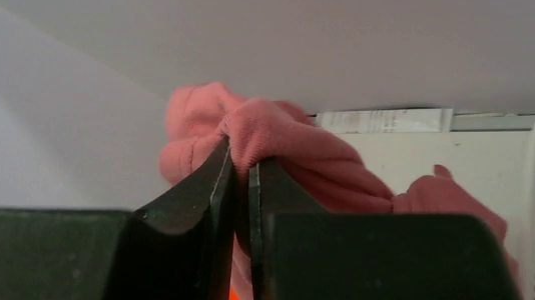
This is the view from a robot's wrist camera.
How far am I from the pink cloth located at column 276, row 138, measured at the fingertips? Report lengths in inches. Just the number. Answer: 1.1
